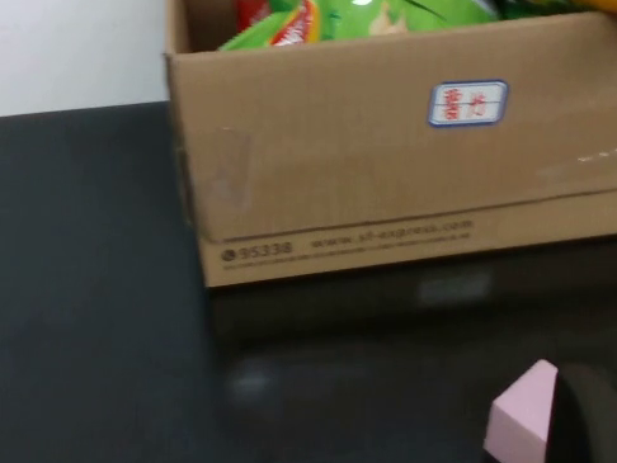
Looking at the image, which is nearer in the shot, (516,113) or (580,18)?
(580,18)

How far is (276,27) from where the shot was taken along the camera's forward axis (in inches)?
14.35

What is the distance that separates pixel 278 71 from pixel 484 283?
187mm

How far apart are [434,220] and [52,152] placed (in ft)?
0.99

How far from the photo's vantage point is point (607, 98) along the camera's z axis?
0.40m

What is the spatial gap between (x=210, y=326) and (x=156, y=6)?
0.908ft

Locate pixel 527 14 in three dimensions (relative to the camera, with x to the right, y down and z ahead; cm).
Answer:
(12.5, -12.4, 44.0)

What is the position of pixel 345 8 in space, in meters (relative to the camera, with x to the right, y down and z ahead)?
(0.018, -0.110, 0.376)

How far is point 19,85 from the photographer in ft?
2.01

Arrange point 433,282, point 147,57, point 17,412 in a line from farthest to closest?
point 147,57 > point 433,282 > point 17,412

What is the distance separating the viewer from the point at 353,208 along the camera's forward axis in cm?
42.7

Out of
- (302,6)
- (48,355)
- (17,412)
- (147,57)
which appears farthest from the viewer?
(147,57)

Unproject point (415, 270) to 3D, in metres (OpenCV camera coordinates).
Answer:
(0.065, 0.024, 0.467)

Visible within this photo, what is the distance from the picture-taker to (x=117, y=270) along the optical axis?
47.5cm

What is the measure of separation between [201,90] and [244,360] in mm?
149

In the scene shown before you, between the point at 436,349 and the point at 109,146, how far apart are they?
0.999ft

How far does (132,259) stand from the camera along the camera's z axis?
19.02 inches

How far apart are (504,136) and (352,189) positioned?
8.6 cm

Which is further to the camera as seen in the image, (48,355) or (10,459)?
(48,355)

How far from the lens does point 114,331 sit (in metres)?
0.44

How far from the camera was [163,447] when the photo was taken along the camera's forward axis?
0.38 metres

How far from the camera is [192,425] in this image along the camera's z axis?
0.39m
